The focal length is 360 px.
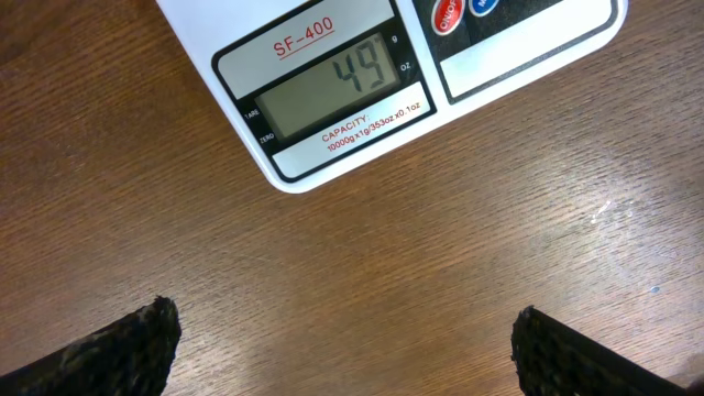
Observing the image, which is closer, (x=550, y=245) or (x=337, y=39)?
(x=337, y=39)

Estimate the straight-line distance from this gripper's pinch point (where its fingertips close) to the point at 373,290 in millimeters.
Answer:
90

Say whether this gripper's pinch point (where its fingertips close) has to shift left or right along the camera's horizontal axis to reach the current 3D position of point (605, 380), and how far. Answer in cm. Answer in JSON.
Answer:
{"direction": "right", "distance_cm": 4.6}

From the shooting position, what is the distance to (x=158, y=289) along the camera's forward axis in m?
0.181

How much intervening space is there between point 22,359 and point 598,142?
0.315m

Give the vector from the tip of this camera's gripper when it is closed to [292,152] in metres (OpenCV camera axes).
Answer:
(-0.024, -0.052, 0.048)

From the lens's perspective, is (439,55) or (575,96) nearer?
(439,55)

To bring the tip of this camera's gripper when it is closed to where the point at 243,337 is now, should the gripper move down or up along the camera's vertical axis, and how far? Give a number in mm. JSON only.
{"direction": "down", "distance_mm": 40}

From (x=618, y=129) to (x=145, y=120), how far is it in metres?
0.211

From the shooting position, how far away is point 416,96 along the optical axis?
0.454ft

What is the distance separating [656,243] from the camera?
7.04 inches

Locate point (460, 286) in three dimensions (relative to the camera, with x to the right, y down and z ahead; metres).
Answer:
(0.055, 0.045, 0.184)

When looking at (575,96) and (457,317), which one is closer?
(575,96)

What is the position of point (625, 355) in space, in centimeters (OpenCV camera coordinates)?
(15.3, 8.9, 20.0)

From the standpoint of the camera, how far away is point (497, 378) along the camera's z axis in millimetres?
203

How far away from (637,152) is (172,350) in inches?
7.97

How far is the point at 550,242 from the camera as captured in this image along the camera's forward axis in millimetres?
177

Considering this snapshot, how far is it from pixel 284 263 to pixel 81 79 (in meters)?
0.118

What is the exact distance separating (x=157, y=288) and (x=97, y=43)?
0.115 metres

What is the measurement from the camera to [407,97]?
0.138 metres

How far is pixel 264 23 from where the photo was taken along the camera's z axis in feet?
0.406

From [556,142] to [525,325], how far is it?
0.104 metres

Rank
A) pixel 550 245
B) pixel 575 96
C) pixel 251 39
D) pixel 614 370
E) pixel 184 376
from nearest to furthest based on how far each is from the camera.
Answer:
pixel 614 370 < pixel 251 39 < pixel 575 96 < pixel 550 245 < pixel 184 376

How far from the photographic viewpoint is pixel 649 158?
16.5 cm

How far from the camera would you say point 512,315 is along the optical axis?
19.0 centimetres

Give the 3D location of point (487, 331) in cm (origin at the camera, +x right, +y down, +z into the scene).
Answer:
(7.3, 7.2, 19.3)

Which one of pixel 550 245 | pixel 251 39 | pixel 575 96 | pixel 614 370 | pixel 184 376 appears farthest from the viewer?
pixel 184 376
